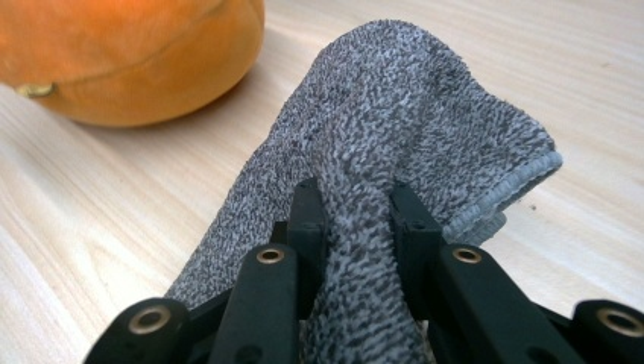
Where along the depth axis is the cloth @ <410, 137>, counting from the camera in centimeters? No need to be exact.
=> Roughly 10 cm
Camera distance of point <591, 102> in centimeters? No need to be exact.
=> Roughly 20 cm
Which object has the greater depth, point <533, 15> or point <594, 260>?
=> Point <533, 15>
Please determine how far apart point <533, 15> and the cloth @ <410, 137> are. [centimeters] No need to be exact.
=> Roughly 23 cm
